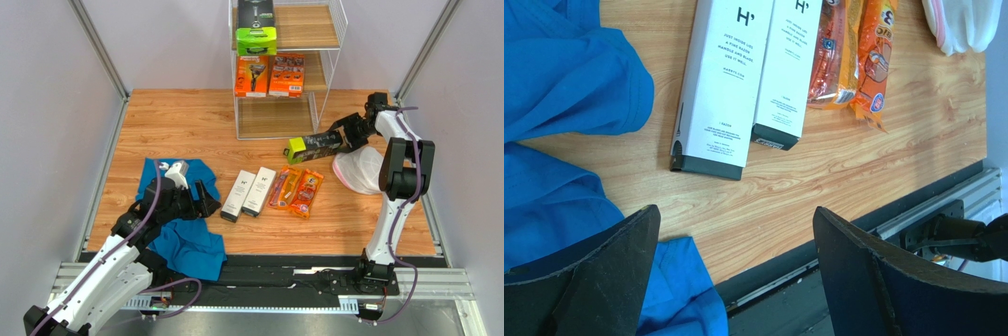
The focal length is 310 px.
Are my fingertips within 0.077 m of the white boxes at (743, 79)? Yes or no? -> no
